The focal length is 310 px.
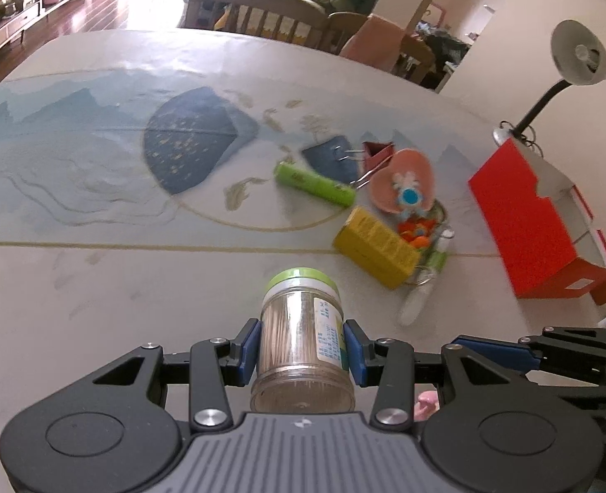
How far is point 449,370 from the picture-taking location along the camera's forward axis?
7.6 cm

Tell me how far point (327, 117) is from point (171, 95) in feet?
0.670

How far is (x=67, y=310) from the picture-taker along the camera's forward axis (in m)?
0.166

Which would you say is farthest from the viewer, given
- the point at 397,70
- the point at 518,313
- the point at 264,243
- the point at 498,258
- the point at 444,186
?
the point at 397,70

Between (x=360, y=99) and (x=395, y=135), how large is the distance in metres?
0.089

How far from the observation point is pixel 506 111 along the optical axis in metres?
0.847

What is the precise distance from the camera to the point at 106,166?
0.783 ft

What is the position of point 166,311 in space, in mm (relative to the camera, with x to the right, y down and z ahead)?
(-94, 44, 195)

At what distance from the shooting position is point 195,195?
0.255m

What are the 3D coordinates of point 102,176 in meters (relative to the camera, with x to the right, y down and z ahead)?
(-0.180, -0.063, 0.232)

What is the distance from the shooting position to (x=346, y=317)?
0.239 metres

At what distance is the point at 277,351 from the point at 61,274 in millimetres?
180

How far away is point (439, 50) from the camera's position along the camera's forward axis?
106.57 inches

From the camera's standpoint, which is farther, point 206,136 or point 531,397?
point 206,136

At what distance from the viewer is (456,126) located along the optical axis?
56.4 cm

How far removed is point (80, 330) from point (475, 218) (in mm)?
465

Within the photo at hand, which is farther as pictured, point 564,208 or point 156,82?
point 564,208

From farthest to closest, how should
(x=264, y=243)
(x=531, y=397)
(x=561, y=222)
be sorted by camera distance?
(x=561, y=222)
(x=264, y=243)
(x=531, y=397)

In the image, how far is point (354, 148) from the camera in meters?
0.371

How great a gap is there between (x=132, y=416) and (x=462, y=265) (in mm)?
349

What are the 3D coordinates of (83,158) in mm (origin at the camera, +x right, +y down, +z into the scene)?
(-211, -86, 234)

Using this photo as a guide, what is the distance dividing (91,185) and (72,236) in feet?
0.179

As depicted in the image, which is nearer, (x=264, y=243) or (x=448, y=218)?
(x=264, y=243)
